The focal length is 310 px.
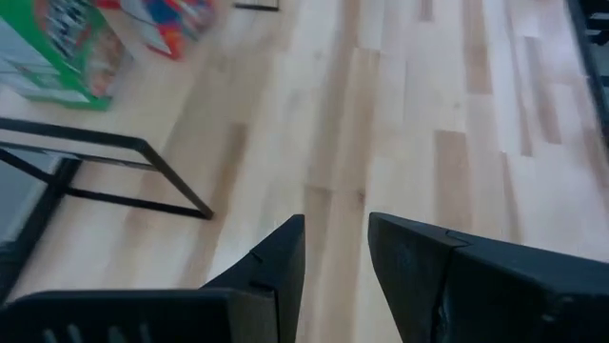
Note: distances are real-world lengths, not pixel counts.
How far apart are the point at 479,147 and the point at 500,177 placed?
5.1cm

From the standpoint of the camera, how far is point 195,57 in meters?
0.311

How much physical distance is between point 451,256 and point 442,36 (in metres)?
0.567

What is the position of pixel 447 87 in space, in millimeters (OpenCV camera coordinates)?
(219, -136, 478)

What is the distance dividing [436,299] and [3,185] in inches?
21.08

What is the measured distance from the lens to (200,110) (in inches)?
18.35

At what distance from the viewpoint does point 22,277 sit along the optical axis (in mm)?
362

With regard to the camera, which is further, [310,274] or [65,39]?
[310,274]

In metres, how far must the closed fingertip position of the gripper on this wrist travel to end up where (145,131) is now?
0.232

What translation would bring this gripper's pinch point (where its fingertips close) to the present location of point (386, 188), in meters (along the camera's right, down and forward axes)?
(0.094, -0.001, 0.296)

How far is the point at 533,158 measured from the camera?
42.0 cm

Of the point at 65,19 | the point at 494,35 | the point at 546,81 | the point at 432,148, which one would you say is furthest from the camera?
the point at 494,35

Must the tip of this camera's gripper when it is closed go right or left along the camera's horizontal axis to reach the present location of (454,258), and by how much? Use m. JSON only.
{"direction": "right", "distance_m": 0.019}

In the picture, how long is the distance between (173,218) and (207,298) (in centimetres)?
39.4

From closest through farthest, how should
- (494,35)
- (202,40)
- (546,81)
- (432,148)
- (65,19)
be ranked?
1. (65,19)
2. (202,40)
3. (432,148)
4. (546,81)
5. (494,35)

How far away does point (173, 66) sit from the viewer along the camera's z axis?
307mm

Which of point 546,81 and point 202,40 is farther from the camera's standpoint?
point 546,81

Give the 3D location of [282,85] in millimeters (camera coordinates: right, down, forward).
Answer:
(-40, -140, 485)

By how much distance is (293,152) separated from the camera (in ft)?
1.415

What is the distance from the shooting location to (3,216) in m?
0.379

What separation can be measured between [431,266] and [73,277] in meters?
0.436

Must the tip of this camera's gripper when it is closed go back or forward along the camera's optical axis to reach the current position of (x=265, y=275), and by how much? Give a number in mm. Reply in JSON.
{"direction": "back", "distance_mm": 47}

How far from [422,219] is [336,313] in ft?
0.511

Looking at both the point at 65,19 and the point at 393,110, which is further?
the point at 393,110

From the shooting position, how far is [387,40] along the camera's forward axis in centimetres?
52.4

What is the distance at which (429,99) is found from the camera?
1.533ft

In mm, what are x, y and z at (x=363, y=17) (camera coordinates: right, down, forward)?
(100, -281, 551)
